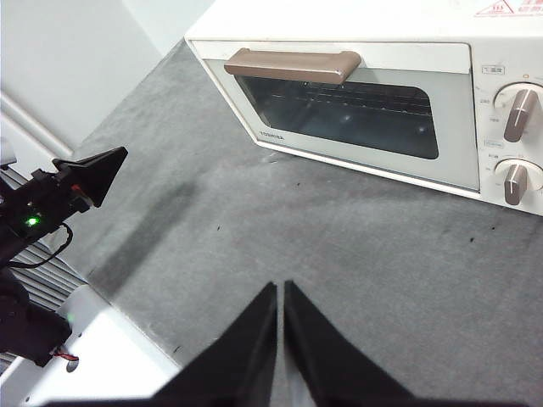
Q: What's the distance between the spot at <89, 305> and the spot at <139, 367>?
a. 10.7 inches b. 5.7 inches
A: b
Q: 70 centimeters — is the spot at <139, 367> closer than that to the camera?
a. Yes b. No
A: a
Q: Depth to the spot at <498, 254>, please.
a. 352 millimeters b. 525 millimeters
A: a
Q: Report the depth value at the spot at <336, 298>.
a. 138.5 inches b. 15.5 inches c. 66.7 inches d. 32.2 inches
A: b
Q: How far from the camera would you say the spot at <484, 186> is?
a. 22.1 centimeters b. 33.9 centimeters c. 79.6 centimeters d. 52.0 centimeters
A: b
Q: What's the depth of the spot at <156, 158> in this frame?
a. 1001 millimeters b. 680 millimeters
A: b
